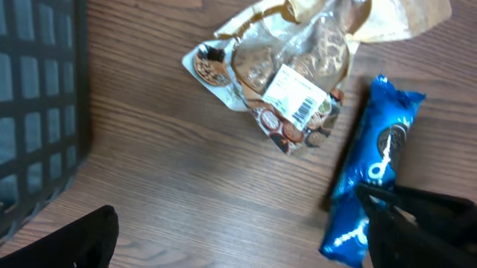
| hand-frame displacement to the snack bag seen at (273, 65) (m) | 0.029 right, then 0.034 up, then 0.139 forward |
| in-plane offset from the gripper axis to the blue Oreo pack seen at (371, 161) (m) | 0.128 right, then 0.053 down |
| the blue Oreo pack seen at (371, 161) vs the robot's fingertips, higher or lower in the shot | higher |
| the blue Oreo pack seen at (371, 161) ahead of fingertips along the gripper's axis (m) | 0.127 |
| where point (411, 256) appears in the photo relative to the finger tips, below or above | below |
